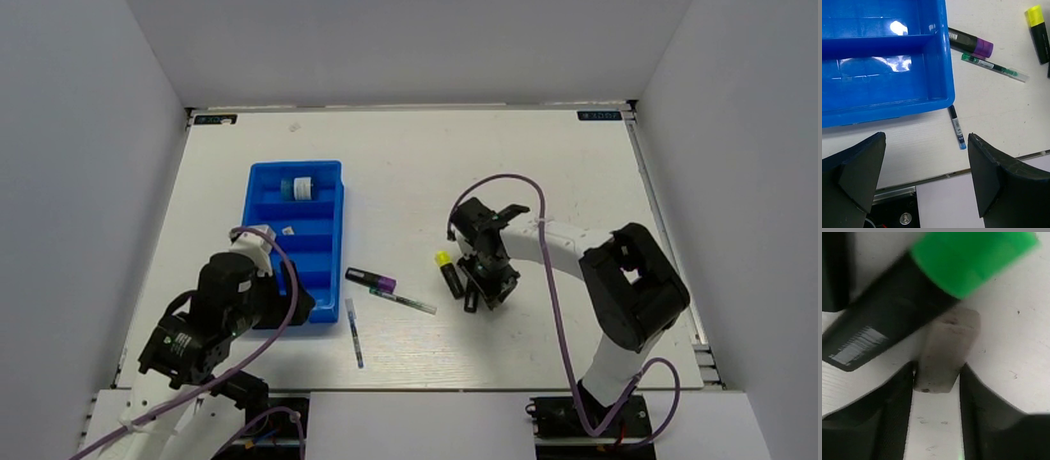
Q: So how far away from us is the small pale eraser seen at [949, 339] in this picture?
A: 17.0 centimeters
B: 11.8 centimeters
A: B
Q: Estimate the camera's range to the surface at [892, 249].
A: 9.6 centimeters
B: 4.5 centimeters
C: 20.5 centimeters
A: A
Q: At what distance from the camera does the surface at [868, 323] appear?
A: 19.8 centimeters
B: 10.7 centimeters
C: 5.8 centimeters
A: B
Q: Is the surface at [842, 247] at less than 6.6 centimeters from the camera?
A: No
B: Yes
A: A
Q: From this vantage point, how far off is the surface at [988, 326]?
A: 12.5 centimeters
B: 6.9 centimeters
A: A
Q: Please give distance of the small pale eraser seen at [949, 339] from the surface at [846, 335].
A: 8.1 centimeters
B: 4.3 centimeters
C: 2.3 centimeters
D: 15.0 centimeters
A: B
Q: depth of the surface at [846, 335]
A: 24.7 centimeters
B: 53.6 centimeters
C: 11.4 centimeters
D: 116.3 centimeters
A: C
